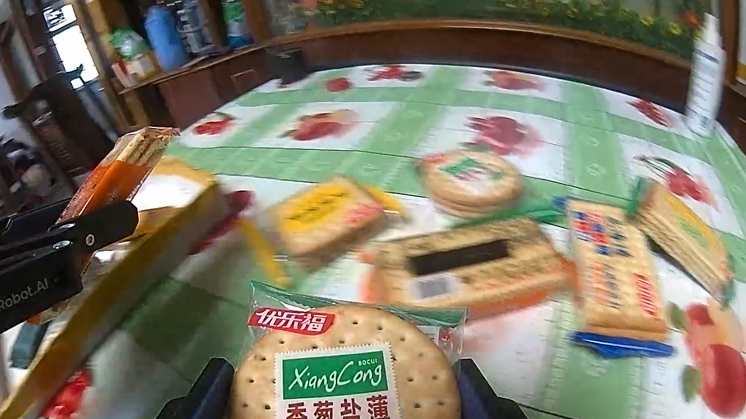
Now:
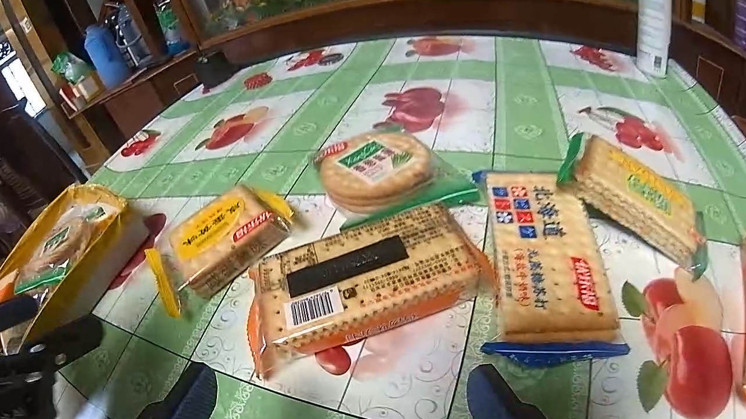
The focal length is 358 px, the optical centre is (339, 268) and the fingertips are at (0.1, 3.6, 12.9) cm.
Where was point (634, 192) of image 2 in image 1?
[683, 230]
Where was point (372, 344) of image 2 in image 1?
[477, 325]
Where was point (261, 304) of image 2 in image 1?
[377, 280]
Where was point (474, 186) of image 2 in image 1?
[554, 209]
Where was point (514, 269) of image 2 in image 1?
[594, 277]
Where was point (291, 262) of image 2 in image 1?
[413, 248]
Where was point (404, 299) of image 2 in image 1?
[509, 289]
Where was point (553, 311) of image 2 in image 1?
[623, 313]
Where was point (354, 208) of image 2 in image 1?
[456, 211]
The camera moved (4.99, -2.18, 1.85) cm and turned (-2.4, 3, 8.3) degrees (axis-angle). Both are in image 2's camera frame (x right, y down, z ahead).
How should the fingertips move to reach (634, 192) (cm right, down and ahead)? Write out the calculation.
In image 1: (683, 230)
Lens distortion: too large to triangulate
Depth by eye ≈ 13.7 cm
Right of the camera ≈ 15.5 cm
Down from the camera ≈ -4.0 cm
Offset = (right, down, depth) − fingertips = (15.5, -4.0, 13.7) − (0.1, 3.6, 12.9) = (15.4, -7.6, 0.8) cm
Between the fingers? no
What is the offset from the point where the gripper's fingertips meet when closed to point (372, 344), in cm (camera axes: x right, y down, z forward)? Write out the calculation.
In image 1: (477, 325)
Lens distortion: too large to triangulate
Depth by eye ≈ 16.3 cm
Right of the camera = (x − centre x) × depth / focal length = (372 − 339) × 16.3 / 358 = 1.5 cm
Down from the camera = (y − centre y) × depth / focal length = (344 − 268) × 16.3 / 358 = 3.5 cm
Offset = (right, down, depth) − fingertips = (1.5, 3.5, 16.3) − (0.1, 3.6, 12.9) = (1.4, -0.1, 3.4) cm
Between the fingers? no
